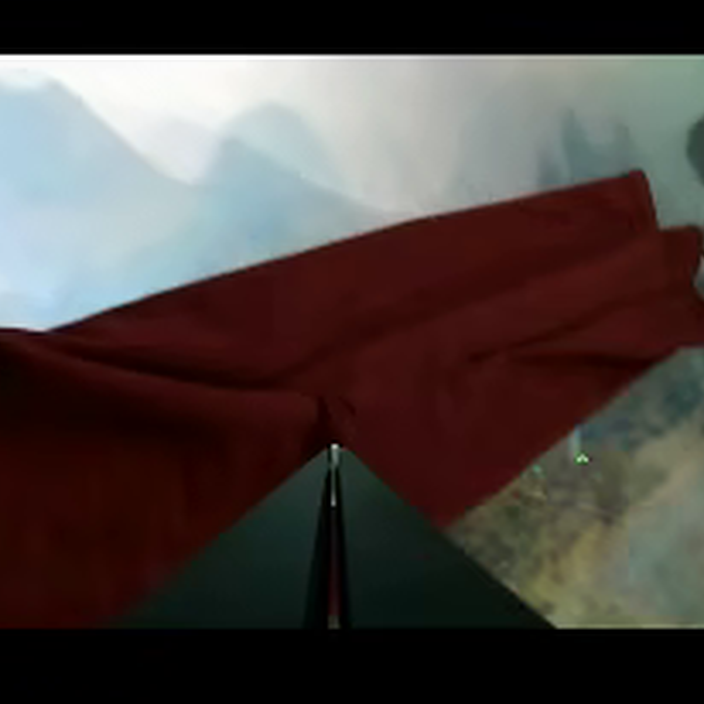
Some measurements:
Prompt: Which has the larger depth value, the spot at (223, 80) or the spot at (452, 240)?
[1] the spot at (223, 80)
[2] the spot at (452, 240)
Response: 2

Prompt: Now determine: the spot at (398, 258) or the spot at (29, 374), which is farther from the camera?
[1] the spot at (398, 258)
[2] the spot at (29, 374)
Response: 1

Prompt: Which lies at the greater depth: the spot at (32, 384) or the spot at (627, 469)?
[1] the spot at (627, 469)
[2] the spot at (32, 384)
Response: 1

